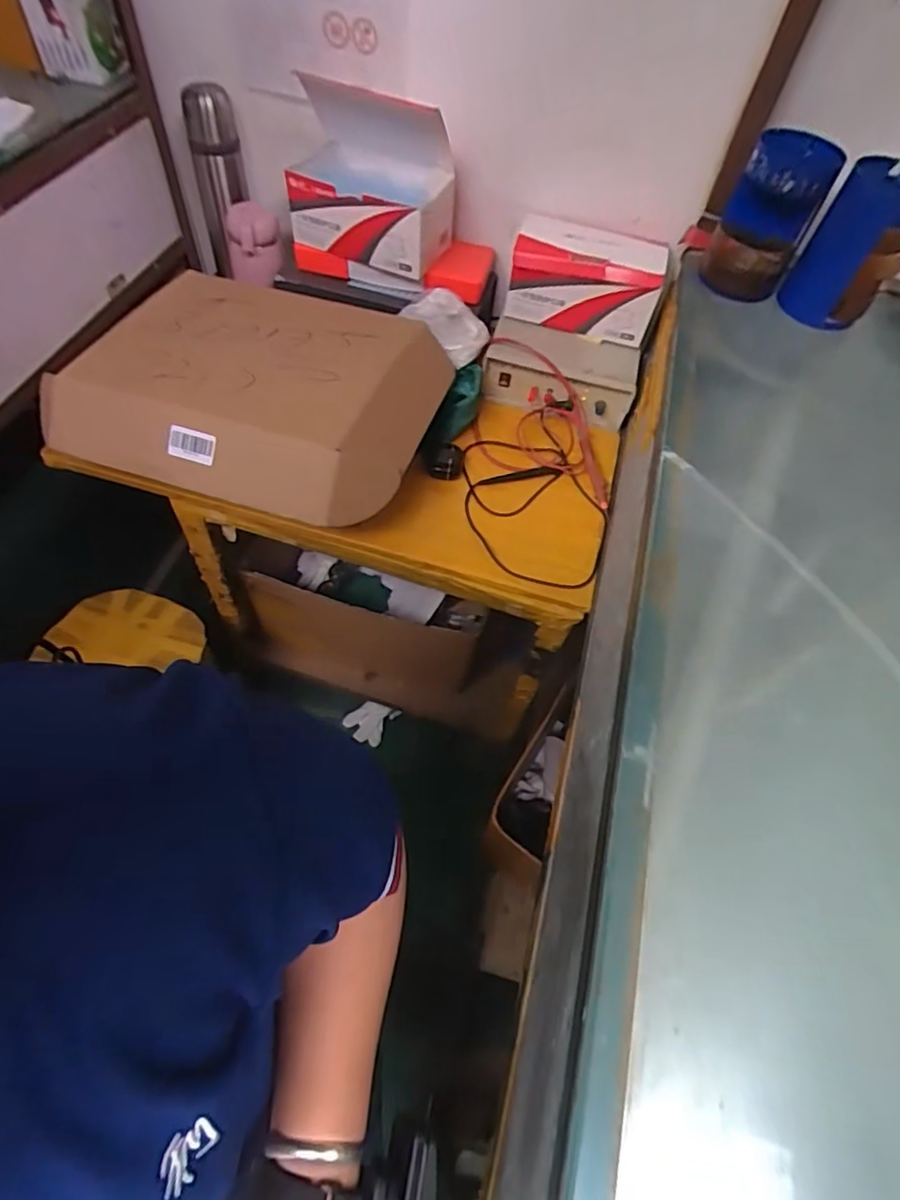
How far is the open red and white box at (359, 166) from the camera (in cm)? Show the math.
Edges: (347, 83), (347, 280)
True span: about 24.7 cm
Apparent span = 280 - 83 = 197 px
Focal length: about 590 px
Depth = focal length * true span / apparent span = 590 * 24.7 / 197 = 74.0 cm
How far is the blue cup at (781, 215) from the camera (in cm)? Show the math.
Edges: (810, 133), (727, 299)
True span: about 19.8 cm
Apparent span = sqrt((810 - 727)^2 + (299 - 133)^2) = 186 px
Depth = focal length * true span / apparent span = 590 * 19.8 / 186 = 62.8 cm
